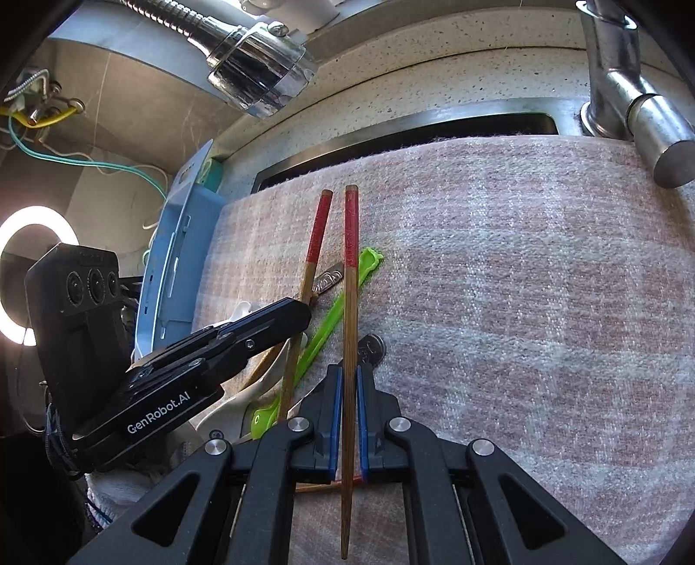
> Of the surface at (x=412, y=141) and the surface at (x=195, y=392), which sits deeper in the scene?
The surface at (x=412, y=141)
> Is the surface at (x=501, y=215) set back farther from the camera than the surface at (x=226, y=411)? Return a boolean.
False
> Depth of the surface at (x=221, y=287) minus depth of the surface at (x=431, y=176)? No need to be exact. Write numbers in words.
Thirteen centimetres
